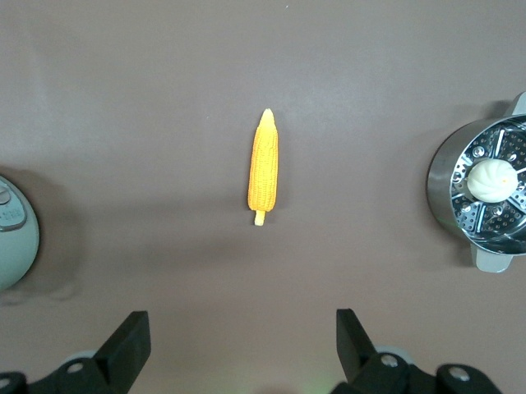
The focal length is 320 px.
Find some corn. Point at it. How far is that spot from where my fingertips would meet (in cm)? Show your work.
Where the fingertips would meet: at (244, 313), depth ~ 16.4 cm
Corn: at (264, 166), depth ~ 55.1 cm
Ahead = object depth - fingertip depth = 55.1 - 16.4 = 38.7 cm
Right of the fingertips ~ 0.9 cm
Down from the fingertips ~ -11.5 cm
Distance = sqrt(ahead**2 + right**2 + down**2) = sqrt(38.7**2 + 0.9**2 + (-11.5)**2) = 40.4 cm
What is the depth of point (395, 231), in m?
0.615
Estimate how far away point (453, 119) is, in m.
0.577
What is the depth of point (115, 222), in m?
0.619
